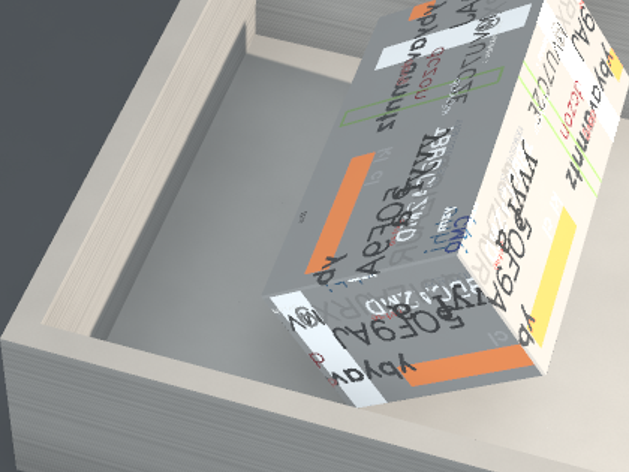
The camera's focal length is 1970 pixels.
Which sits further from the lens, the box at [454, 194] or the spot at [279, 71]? The spot at [279, 71]
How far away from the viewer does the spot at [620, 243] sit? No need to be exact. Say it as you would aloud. Seven hundred ninety-eight millimetres
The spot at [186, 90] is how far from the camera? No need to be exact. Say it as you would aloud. Seven hundred eighty-one millimetres
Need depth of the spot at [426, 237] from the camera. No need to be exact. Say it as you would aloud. Six hundred seventy-five millimetres
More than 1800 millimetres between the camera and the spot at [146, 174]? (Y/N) N
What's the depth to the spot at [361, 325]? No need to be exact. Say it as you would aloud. Six hundred ninety-nine millimetres
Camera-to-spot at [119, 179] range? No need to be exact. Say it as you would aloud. Seven hundred seventeen millimetres
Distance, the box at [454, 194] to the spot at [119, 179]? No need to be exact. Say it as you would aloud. One hundred twenty-four millimetres
